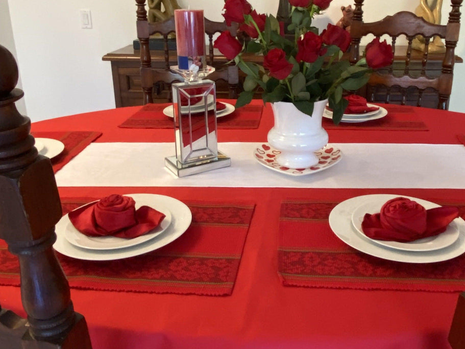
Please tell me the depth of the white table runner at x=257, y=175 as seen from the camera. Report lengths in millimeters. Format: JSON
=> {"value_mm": 1994}
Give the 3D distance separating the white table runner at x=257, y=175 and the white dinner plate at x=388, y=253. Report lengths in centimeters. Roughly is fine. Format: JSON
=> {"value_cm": 53}
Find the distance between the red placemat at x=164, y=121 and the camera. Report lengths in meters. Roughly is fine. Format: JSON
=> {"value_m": 2.43}
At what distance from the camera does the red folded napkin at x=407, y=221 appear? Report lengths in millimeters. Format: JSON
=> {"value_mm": 1579}
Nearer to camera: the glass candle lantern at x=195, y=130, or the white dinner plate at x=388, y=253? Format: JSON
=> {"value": "white dinner plate"}
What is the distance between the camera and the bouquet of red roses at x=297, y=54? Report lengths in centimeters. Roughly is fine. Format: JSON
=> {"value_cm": 178}
